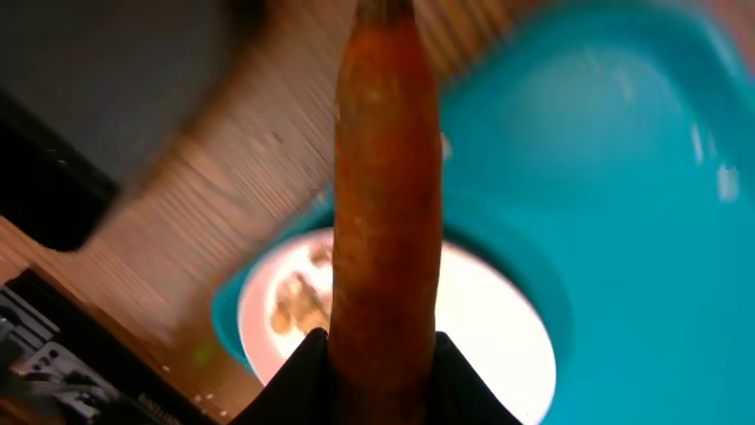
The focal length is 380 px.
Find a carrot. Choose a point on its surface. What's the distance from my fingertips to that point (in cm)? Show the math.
Where the fingertips would meet: at (374, 349), depth ≈ 9.5 cm
Carrot: at (389, 222), depth ≈ 7.0 cm
Ahead = object depth - fingertip depth = 7.0 - 9.5 = -2.5 cm
Right of the fingertips ≈ 0.3 cm
Down from the fingertips ≈ -3.2 cm
Distance = √(ahead² + right² + down²) = √((-2.5)² + 0.3² + (-3.2)²) = 4.1 cm
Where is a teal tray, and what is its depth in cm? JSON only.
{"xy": [598, 122], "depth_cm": 15.7}
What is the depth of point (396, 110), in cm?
6.7
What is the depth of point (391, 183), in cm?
6.8
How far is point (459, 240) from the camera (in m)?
0.199
